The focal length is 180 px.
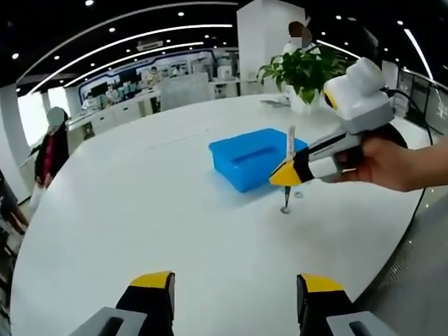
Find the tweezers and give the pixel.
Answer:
[289, 188]

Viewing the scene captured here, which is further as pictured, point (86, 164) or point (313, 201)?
point (86, 164)

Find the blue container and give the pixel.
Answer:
(253, 158)

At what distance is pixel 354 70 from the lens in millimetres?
122

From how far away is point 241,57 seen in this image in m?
3.125

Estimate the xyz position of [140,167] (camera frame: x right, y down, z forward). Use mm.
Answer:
(-219, -6, 434)

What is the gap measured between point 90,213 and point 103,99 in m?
5.139

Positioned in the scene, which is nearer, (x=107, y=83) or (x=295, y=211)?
(x=295, y=211)

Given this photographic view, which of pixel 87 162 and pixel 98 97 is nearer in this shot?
pixel 87 162

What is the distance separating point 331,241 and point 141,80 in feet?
18.838

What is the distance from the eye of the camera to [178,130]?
65.0cm

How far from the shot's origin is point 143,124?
83.7 cm

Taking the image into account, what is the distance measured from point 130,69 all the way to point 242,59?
3229mm

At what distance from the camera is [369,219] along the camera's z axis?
211 millimetres

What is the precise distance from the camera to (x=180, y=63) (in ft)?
15.417

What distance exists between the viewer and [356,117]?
0.137 m

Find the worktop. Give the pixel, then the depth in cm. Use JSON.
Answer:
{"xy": [126, 213], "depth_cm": 28.8}

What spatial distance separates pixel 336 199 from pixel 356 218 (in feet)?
0.175

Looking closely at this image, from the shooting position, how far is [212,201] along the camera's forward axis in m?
0.296

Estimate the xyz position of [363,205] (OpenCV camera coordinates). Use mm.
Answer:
(244, 61, 238)
